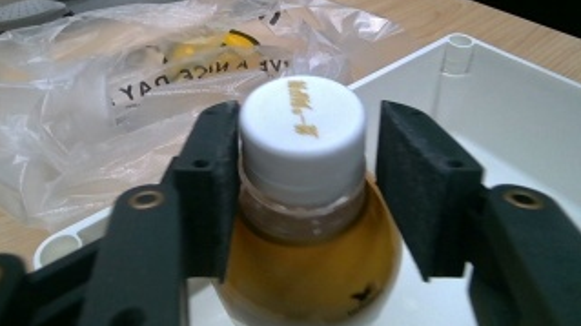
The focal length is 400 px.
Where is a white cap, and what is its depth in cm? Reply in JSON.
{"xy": [301, 117], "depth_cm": 7.6}
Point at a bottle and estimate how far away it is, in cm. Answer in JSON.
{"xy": [317, 241], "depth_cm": 8.2}
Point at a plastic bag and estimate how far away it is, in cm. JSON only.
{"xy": [86, 91], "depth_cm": 28.1}
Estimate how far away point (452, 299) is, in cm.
21.9
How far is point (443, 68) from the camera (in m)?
0.291
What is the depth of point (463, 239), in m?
0.073
